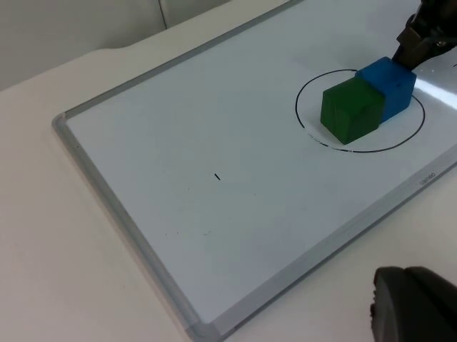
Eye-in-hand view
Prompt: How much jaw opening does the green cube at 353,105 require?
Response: 7.7 centimetres

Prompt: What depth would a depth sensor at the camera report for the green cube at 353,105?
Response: 48.6 centimetres

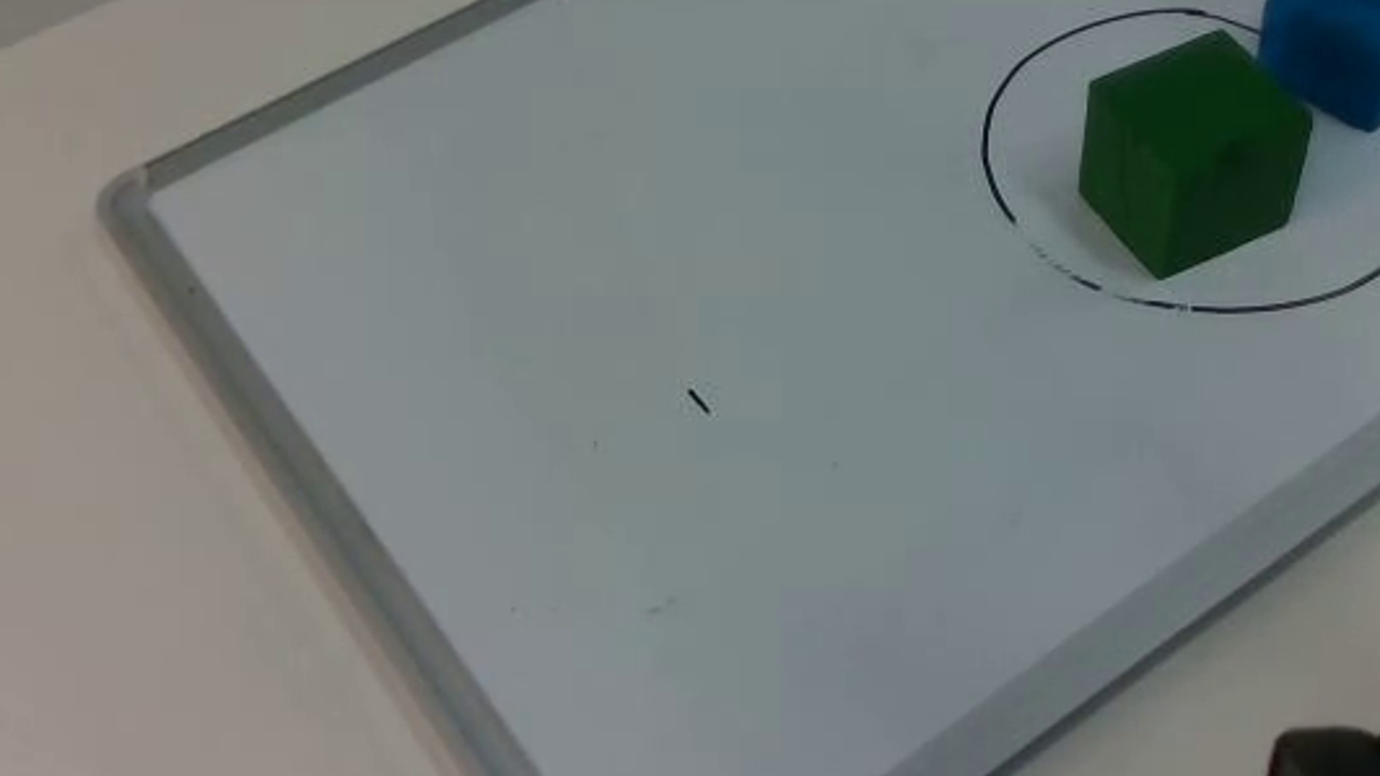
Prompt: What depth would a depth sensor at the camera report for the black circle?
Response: 50.4 centimetres

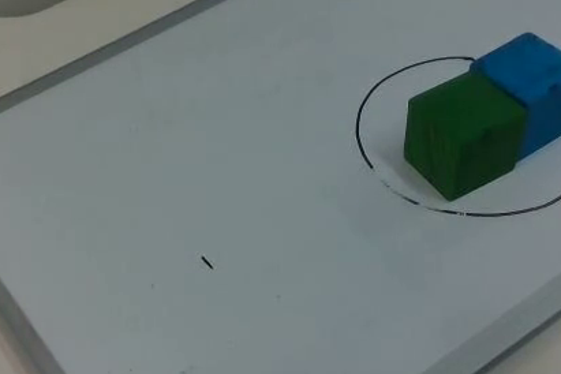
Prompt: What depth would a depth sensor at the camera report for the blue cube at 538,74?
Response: 50.4 centimetres

